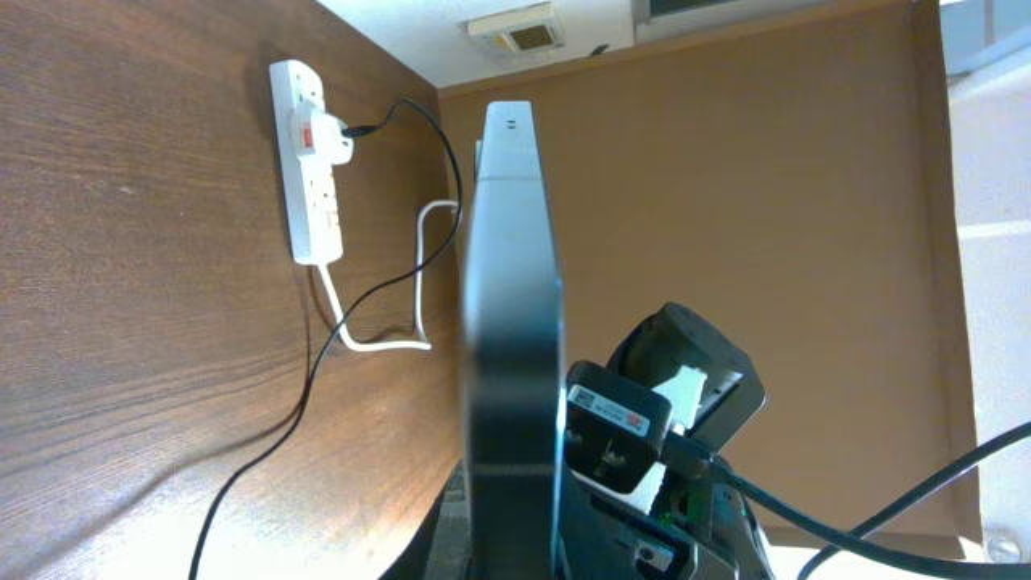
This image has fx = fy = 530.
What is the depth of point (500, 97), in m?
0.953
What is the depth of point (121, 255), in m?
0.360
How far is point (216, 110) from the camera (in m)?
0.454
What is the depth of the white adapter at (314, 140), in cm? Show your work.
Actual size ~ 20.4 cm
Endpoints: (304, 64), (330, 261)
Size in the image = sqrt((330 - 304)**2 + (261 - 64)**2) = 199 px
Distance = focal length * actual size / size in the image = 530 * 20.4 / 199 = 54.3 cm
